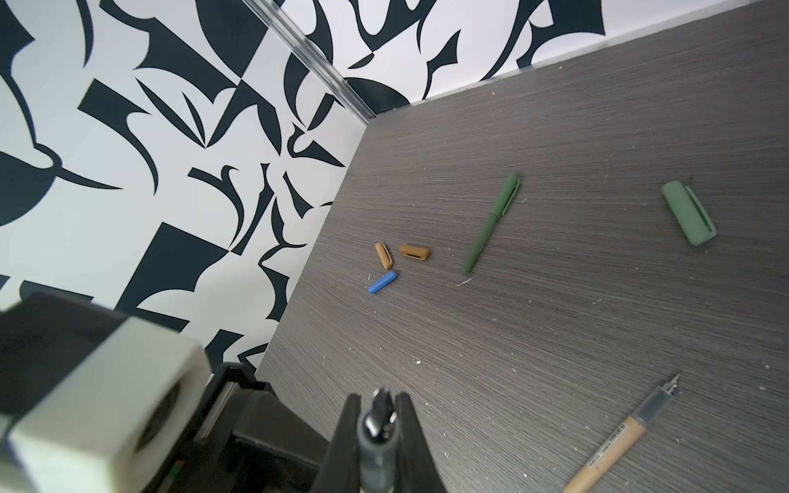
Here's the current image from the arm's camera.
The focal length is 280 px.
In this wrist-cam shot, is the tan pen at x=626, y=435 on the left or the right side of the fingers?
right
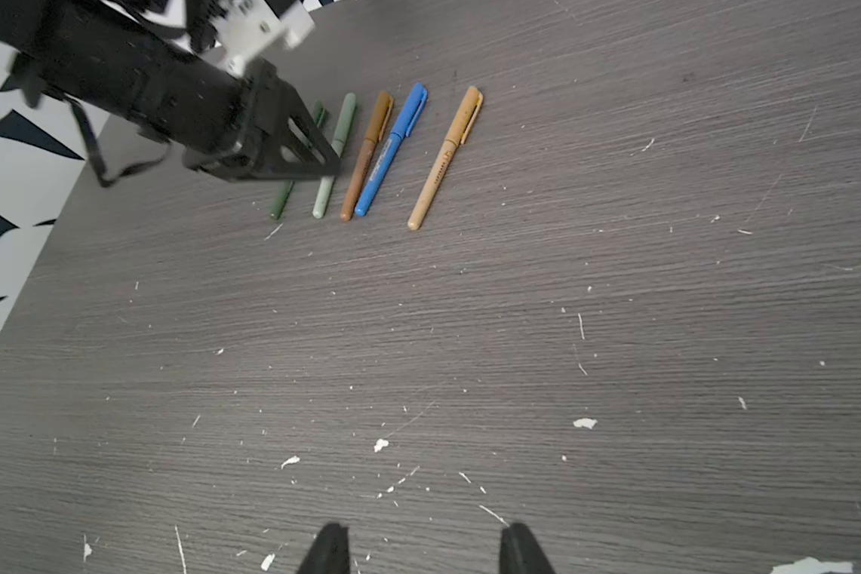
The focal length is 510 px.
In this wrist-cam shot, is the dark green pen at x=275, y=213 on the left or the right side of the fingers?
left
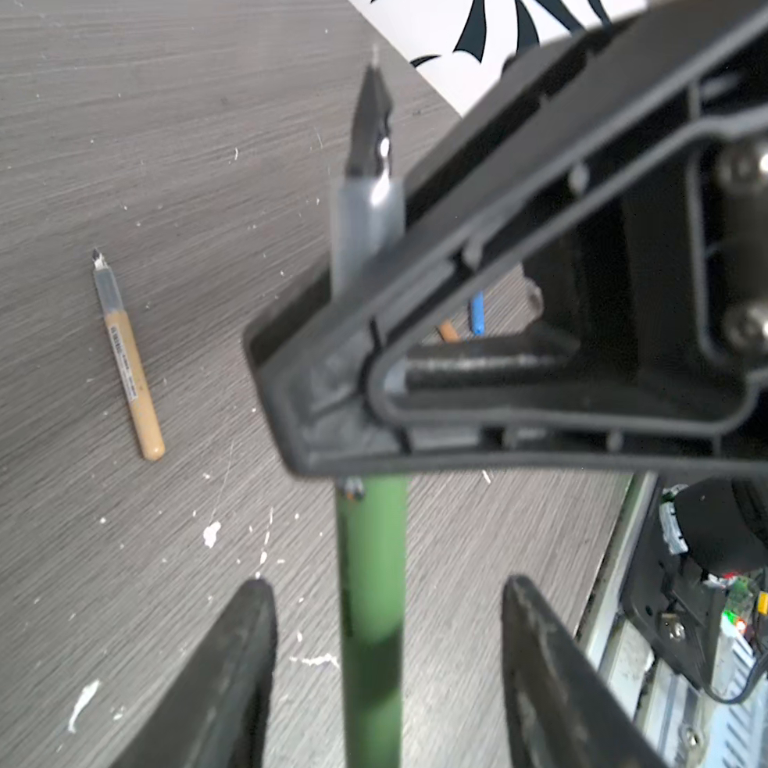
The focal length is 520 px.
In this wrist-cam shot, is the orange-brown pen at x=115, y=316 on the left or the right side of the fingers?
left
